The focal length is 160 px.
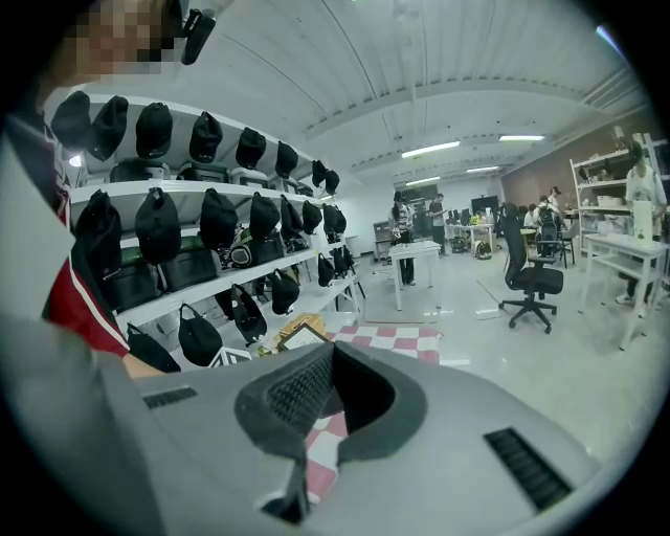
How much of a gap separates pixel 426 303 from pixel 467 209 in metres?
3.530

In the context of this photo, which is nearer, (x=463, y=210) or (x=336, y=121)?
(x=336, y=121)

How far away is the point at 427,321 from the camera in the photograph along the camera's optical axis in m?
1.551

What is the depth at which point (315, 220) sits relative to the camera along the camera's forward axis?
1104 millimetres

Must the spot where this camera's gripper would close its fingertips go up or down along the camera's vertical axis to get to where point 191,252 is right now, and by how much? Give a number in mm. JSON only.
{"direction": "up", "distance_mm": 114}

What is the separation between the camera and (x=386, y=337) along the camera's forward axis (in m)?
0.595

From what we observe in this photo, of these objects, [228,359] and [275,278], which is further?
[275,278]

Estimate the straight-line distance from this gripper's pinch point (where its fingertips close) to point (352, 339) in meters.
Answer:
0.598

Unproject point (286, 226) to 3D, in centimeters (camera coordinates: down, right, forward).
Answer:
(-23.2, -28.8, 89.6)

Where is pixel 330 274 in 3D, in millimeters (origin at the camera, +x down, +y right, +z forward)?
(68, -36, 1189)

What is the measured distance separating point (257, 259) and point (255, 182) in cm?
52.1

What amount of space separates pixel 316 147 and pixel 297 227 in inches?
103.97

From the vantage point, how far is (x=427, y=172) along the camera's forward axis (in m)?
4.019

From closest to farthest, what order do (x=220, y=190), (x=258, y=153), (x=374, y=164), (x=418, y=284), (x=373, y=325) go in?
(x=220, y=190)
(x=258, y=153)
(x=373, y=325)
(x=418, y=284)
(x=374, y=164)

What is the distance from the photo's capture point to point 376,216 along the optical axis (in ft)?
14.715

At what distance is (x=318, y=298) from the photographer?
1309 mm

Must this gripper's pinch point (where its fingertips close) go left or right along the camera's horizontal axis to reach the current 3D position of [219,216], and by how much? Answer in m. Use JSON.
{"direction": "left", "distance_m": 0.415}

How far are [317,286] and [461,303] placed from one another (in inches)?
71.20

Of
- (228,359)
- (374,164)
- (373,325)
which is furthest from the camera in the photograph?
(374,164)

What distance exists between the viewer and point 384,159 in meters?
3.399

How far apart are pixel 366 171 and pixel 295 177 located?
3056 millimetres

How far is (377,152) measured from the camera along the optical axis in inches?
125.31

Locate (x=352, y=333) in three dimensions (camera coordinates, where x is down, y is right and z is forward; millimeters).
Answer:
(308, 78, 684)

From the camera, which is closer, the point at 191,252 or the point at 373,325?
the point at 191,252

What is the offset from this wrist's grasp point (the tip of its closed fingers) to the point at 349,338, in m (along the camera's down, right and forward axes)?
(0.264, 0.068, 0.543)

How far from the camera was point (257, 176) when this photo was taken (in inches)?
36.40

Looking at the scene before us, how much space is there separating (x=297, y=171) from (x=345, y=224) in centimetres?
73.6
